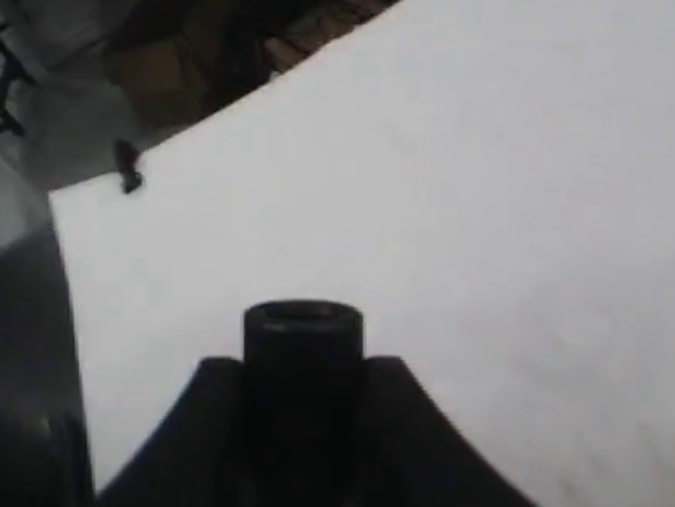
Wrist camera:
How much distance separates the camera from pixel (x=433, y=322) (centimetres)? 49.3 cm.
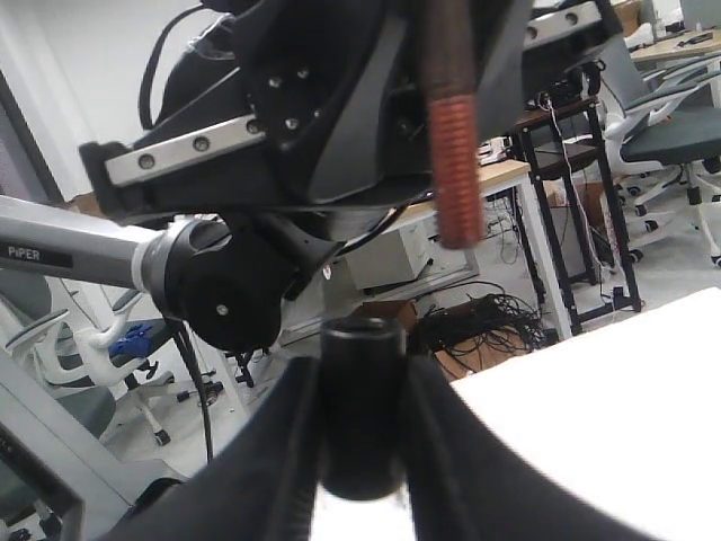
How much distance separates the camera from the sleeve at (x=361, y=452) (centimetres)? 10.6 cm.
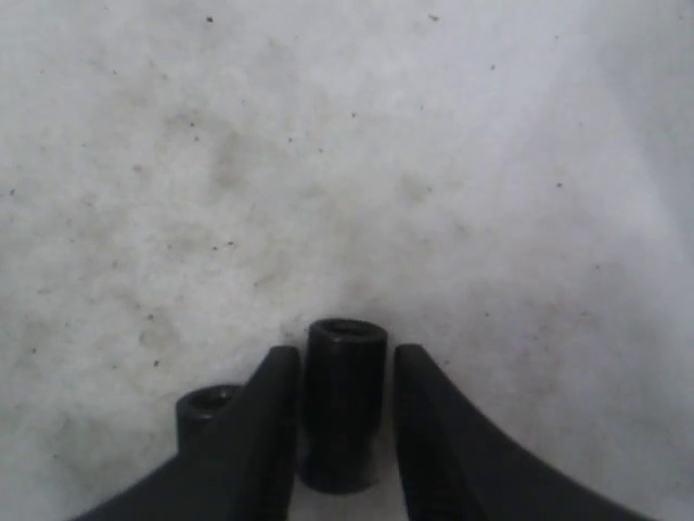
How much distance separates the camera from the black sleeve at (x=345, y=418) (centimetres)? 11.0 cm.
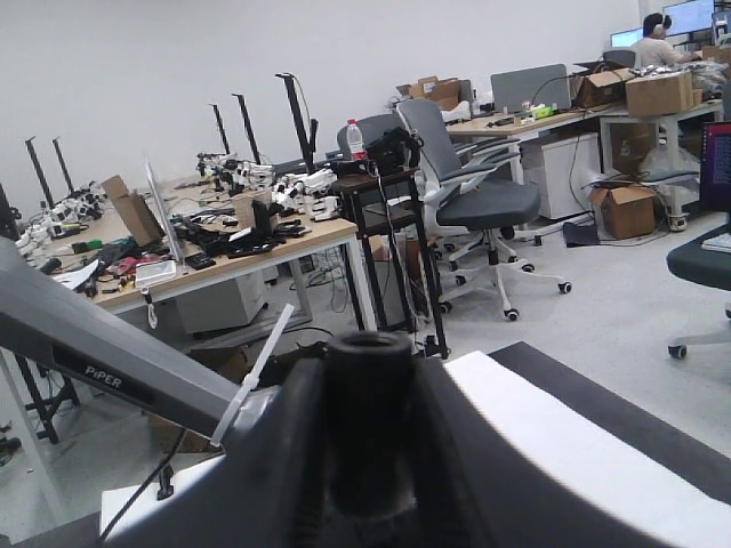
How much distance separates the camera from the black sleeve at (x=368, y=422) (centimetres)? 10.8 cm.
